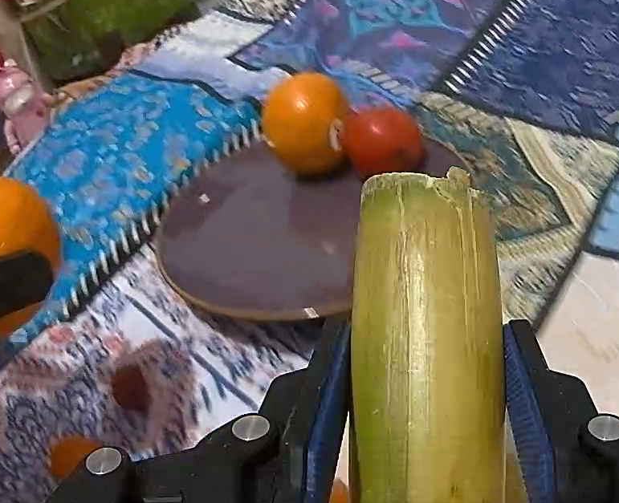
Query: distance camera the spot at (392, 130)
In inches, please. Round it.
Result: About 12 in
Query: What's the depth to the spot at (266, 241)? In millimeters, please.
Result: About 303 mm
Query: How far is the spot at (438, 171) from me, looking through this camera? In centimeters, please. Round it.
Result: About 30 cm
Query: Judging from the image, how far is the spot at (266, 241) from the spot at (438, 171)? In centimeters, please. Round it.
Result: About 12 cm
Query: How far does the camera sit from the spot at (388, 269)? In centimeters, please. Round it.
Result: About 11 cm
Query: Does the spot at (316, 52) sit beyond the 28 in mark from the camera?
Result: No
